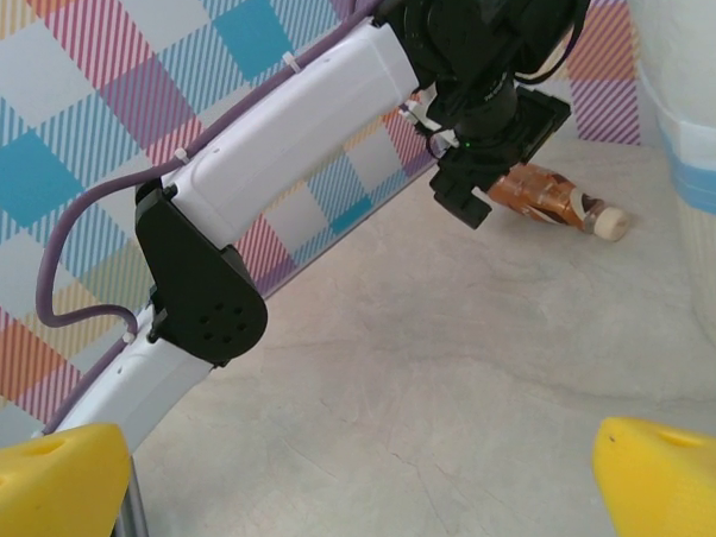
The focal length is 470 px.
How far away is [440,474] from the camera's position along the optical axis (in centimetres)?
37.4

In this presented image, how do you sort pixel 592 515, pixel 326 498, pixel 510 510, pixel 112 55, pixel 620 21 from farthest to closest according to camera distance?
pixel 112 55, pixel 620 21, pixel 326 498, pixel 510 510, pixel 592 515

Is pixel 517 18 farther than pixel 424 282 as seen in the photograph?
No

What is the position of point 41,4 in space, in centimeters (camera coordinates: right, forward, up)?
(-35.4, 51.2, 29.6)

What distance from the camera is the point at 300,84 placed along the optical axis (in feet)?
0.965

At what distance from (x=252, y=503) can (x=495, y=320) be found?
29.0 centimetres

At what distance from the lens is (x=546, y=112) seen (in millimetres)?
439

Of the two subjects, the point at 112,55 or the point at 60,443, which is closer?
the point at 60,443

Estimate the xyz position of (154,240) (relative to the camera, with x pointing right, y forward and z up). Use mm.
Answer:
(-124, 282, 17)

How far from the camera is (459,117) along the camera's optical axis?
36.9cm

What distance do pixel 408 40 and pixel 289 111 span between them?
91 mm

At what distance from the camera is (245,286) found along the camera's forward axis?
1.024ft

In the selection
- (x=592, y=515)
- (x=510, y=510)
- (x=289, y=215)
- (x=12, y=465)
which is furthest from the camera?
(x=289, y=215)

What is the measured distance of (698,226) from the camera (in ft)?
0.928

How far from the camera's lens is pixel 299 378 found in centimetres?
52.8

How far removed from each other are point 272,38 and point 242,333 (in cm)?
50.0

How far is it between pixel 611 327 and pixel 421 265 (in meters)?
0.235

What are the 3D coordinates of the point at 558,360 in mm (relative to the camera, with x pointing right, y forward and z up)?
(173, 404, -80)

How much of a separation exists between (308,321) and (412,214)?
22.2cm

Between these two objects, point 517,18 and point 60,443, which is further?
point 517,18

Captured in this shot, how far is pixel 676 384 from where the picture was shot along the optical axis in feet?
1.141

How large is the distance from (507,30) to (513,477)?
13.02 inches

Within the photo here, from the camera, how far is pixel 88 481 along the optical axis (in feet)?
0.264
